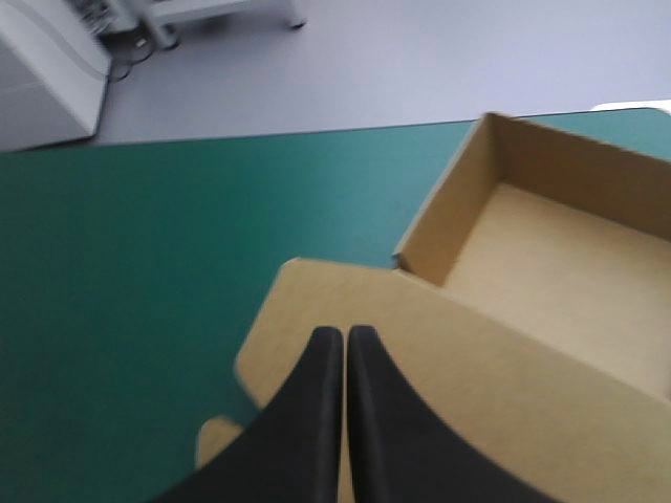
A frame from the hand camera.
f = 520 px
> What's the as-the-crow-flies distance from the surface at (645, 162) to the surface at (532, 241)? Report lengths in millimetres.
Straight line: 132 millimetres.
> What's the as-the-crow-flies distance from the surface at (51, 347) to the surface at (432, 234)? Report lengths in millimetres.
Straight line: 440 millimetres.
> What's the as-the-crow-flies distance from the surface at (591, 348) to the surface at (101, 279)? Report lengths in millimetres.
Straight line: 541 millimetres.
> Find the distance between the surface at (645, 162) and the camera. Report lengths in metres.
Maybe 0.47 metres.
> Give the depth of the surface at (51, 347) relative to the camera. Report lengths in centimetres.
59 centimetres, roughly.
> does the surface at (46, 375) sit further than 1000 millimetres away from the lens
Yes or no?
No.
